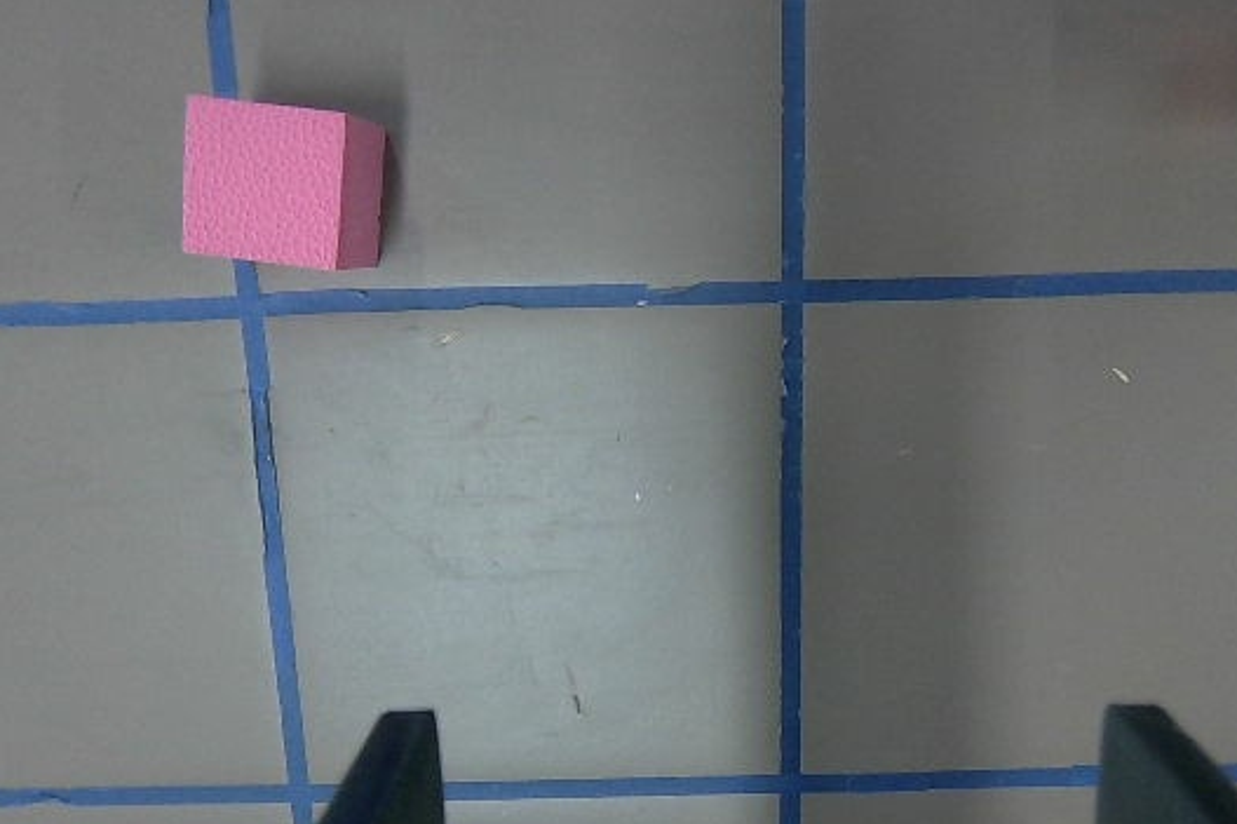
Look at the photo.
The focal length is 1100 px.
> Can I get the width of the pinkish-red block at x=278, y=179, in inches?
3.1 in
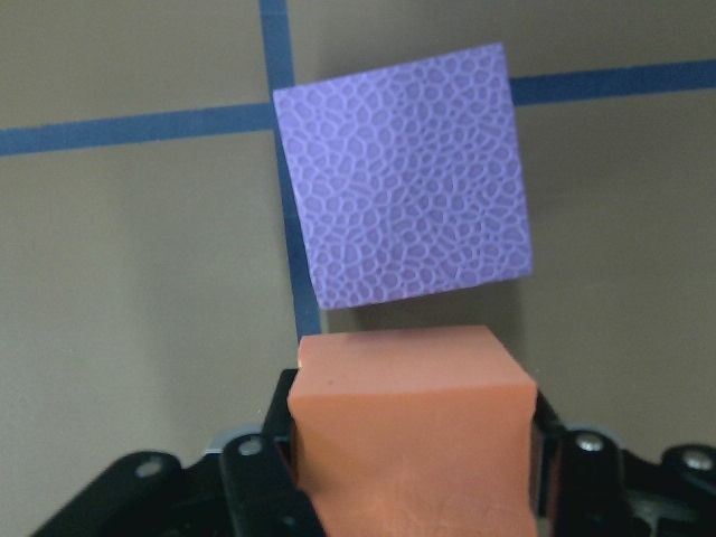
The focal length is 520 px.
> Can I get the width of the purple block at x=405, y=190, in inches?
2.3 in
